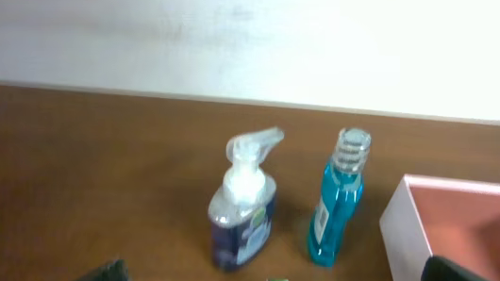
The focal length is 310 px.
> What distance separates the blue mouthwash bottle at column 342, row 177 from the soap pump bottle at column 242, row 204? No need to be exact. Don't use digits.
ten centimetres
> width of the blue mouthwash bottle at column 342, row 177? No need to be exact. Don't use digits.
four centimetres
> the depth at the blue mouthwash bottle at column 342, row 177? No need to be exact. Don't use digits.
twenty-nine centimetres
